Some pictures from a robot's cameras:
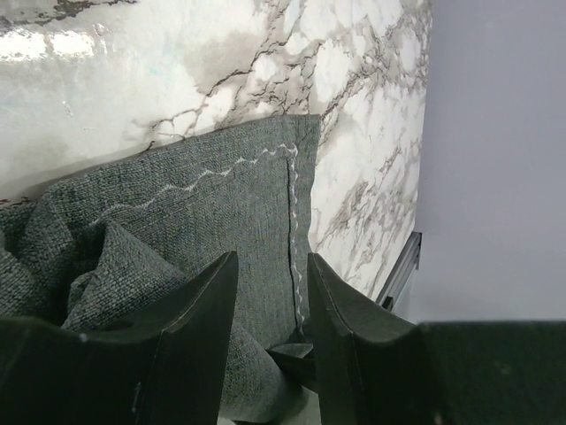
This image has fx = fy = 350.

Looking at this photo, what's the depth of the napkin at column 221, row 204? approx. 17.5 centimetres
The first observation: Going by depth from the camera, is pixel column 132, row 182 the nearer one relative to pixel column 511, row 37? yep
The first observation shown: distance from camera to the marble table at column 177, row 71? approx. 14.2 centimetres
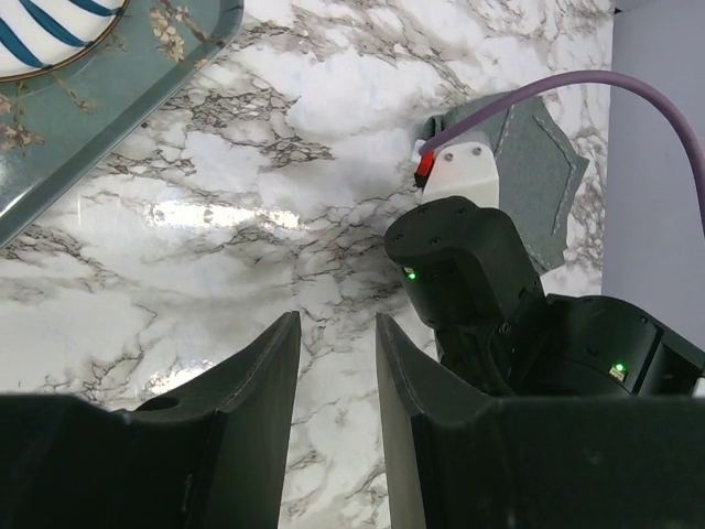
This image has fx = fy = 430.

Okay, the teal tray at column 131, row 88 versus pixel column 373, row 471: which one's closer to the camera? the teal tray at column 131, row 88
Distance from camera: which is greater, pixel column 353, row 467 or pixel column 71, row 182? pixel column 353, row 467
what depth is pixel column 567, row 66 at approx. 61.7 centimetres
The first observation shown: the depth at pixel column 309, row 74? approx. 23.6 centimetres
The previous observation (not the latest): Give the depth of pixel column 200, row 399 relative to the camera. approx. 8.6 centimetres
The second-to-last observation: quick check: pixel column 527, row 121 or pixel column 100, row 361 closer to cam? pixel column 100, row 361
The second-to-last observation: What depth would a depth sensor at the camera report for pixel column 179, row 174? approx. 14.7 centimetres
